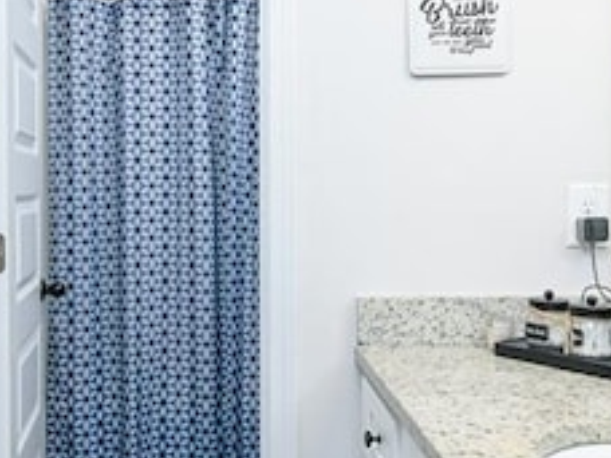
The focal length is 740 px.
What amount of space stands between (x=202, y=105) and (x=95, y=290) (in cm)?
70

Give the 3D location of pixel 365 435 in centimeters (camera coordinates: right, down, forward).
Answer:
(12, 40, 144)

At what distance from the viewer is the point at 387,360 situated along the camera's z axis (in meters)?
1.40

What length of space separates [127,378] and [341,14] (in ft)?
4.85

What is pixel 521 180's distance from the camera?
154cm

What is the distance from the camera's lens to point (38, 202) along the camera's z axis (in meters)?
2.01

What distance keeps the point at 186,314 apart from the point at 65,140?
69 centimetres

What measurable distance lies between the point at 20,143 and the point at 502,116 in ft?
3.61

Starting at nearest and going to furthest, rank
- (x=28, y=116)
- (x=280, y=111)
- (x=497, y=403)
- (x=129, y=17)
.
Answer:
(x=497, y=403) < (x=280, y=111) < (x=28, y=116) < (x=129, y=17)

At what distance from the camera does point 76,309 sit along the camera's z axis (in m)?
2.41

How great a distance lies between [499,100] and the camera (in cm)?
152

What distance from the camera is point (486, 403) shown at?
1102 mm

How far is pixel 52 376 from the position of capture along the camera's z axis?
2.43 metres

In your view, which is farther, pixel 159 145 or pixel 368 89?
pixel 159 145

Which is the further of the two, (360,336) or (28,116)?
(28,116)

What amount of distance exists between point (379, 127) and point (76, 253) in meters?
1.29

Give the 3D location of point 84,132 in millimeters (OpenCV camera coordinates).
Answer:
(-719, -314, 2411)

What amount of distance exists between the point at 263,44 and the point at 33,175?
0.79 metres

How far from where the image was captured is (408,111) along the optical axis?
1516 mm

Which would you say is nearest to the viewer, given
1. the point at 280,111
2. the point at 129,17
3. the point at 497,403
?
the point at 497,403

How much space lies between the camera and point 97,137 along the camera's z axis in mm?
2421

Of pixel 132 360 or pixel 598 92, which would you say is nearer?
pixel 598 92

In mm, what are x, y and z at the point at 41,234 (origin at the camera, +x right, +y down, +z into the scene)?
(-769, 15, 2165)
